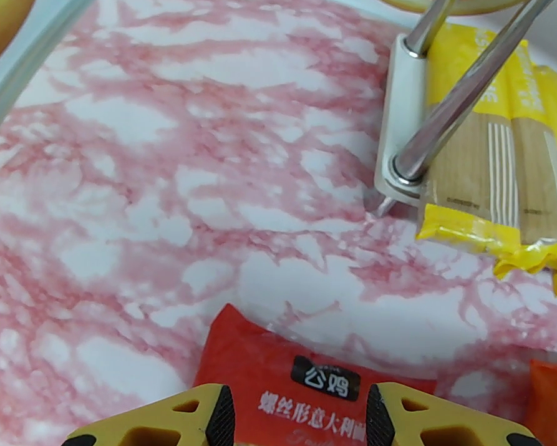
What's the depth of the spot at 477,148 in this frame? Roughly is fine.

~30 centimetres

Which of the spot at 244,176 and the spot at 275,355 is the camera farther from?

the spot at 244,176

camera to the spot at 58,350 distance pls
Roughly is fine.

~27 centimetres

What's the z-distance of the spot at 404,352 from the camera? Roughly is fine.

~32 centimetres

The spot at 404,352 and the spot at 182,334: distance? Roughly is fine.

~18 centimetres

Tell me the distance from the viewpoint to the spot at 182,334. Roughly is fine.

~30 centimetres

